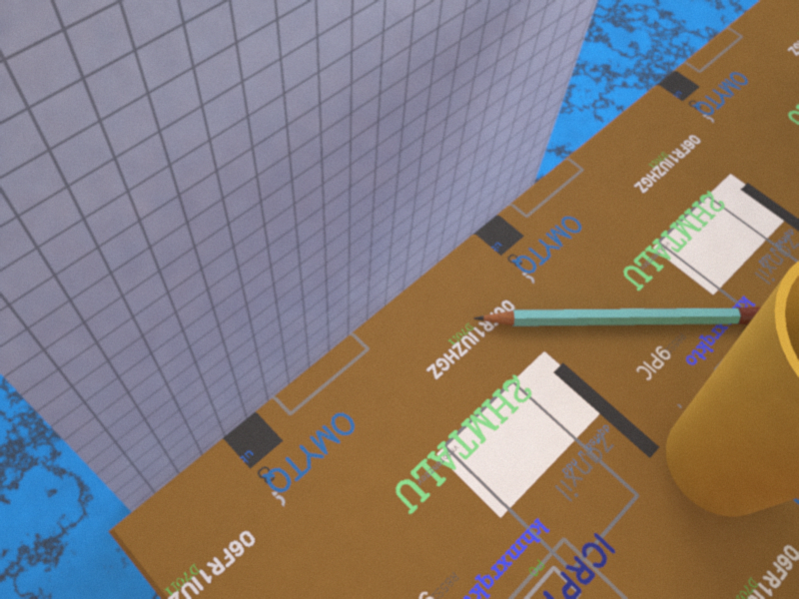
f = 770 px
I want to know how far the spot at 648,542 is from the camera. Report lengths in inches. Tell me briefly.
Its depth is about 11.9 inches.
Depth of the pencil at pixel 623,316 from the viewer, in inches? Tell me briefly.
Depth: 13.5 inches.
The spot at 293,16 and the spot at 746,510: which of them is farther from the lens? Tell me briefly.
the spot at 293,16
